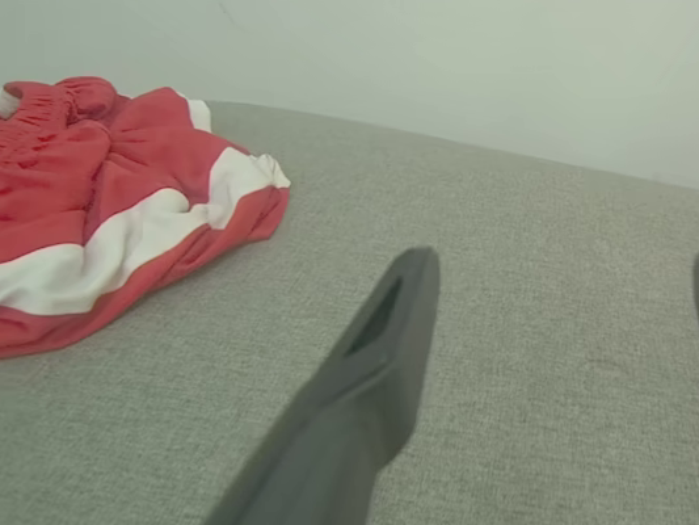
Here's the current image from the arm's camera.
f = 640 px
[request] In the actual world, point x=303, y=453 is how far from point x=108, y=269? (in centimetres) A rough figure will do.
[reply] ~25 centimetres
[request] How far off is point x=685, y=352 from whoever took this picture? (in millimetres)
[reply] That's 265 millimetres.
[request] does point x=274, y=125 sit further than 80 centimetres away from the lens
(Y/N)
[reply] N
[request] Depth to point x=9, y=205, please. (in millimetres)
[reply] Close to 313 millimetres.
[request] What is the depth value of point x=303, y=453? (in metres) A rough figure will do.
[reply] Roughly 0.07 metres from the viewpoint.
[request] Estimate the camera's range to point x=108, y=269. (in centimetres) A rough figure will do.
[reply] Somewhere near 30 centimetres.
